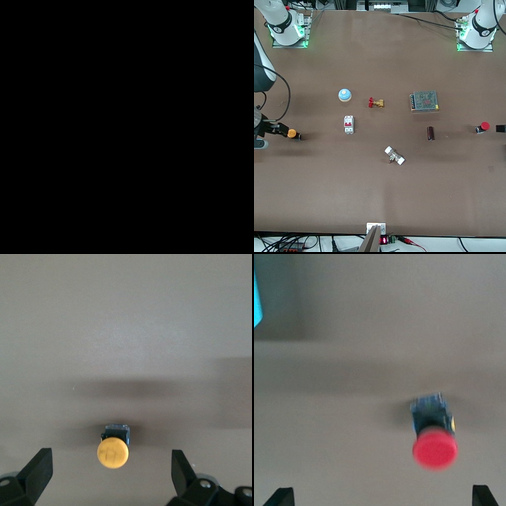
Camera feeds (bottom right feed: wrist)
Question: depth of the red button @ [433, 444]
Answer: 24.6cm

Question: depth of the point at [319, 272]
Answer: 26.5cm

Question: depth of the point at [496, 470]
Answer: 34.8cm

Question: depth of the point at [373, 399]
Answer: 31.7cm

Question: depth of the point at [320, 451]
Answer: 35.2cm

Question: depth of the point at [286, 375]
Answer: 31.1cm

